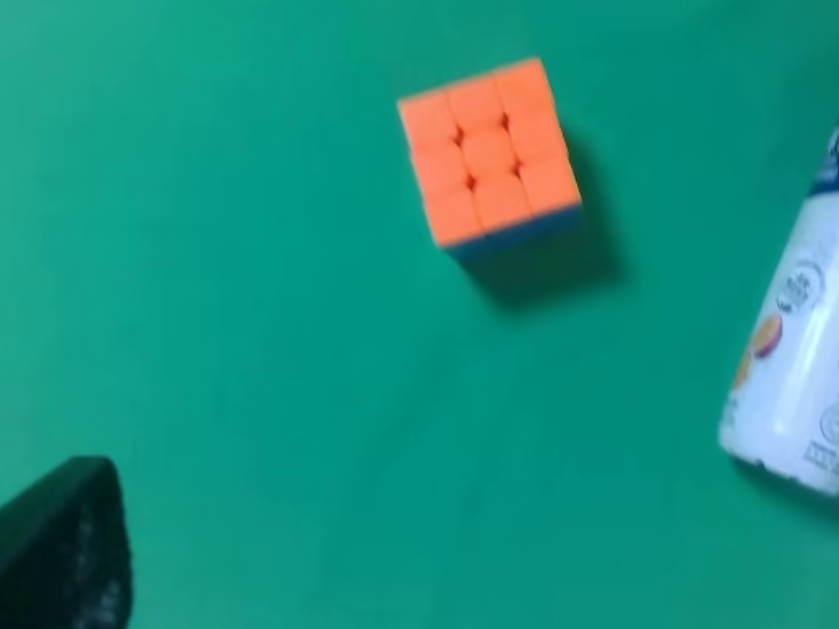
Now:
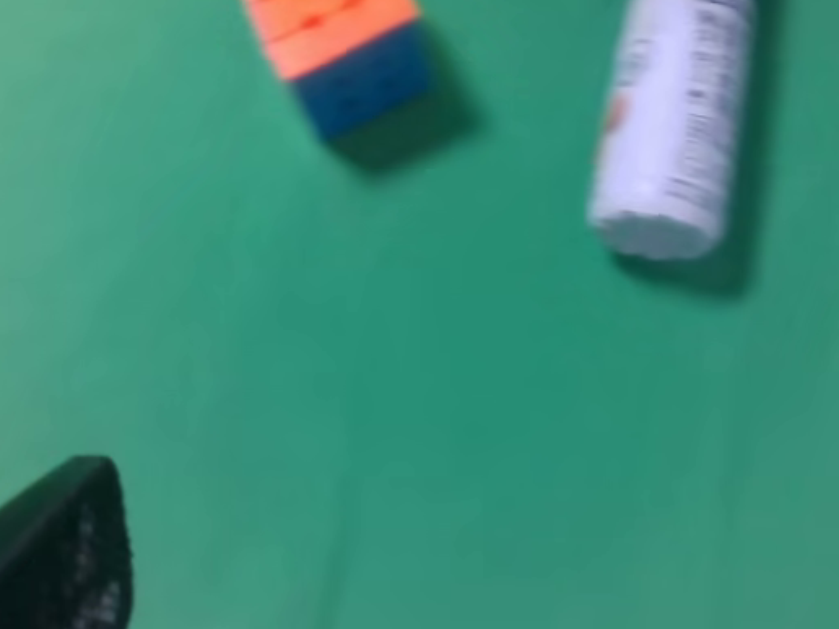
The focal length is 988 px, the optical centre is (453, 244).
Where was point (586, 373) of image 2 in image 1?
[684, 577]
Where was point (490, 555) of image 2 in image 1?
out of view
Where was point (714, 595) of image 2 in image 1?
out of view
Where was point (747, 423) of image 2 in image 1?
out of view
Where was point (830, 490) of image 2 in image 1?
out of view
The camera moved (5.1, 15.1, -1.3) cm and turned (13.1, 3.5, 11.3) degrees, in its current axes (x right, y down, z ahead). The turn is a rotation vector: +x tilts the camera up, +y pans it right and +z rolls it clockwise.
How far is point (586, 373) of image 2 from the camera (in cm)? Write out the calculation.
In image 1: (684, 577)
Lens distortion: small
Without the rotation = (684, 577) rotated by (-13.1, -3.5, -11.3) degrees = (732, 792)
Shift in y = 792 - 373 = 419 px
Pixels from centre = 792 - 244 = 548 px
Depth = (focal length · move down - pixels from centre · move ahead) / shift = (988 · 15.1 - 548 · (-1.3)) / 419 = (14918.8 - (-712.4)) / 419 = 15631.2 / 419 = 37.3 cm
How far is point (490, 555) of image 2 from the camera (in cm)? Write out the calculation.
In image 1: out of view, so can't triangulate
Depth by eye ≈ 35.4 cm
